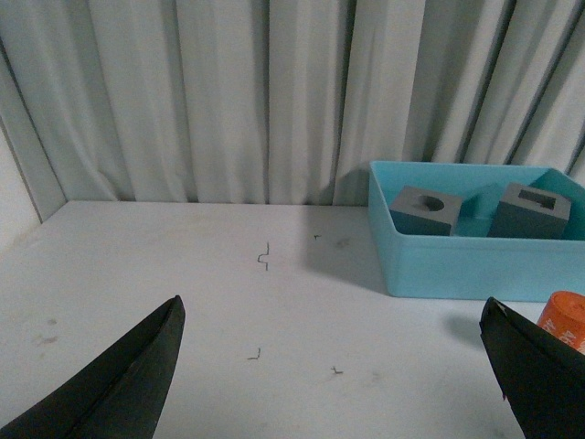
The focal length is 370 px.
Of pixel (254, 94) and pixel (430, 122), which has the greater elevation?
pixel (254, 94)

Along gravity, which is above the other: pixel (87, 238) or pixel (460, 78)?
pixel (460, 78)

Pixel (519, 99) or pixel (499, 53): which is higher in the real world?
pixel (499, 53)

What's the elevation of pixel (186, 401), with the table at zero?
0.0 cm

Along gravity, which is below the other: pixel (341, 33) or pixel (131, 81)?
pixel (131, 81)

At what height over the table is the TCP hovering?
26.4 cm

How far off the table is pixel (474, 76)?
23.6 cm

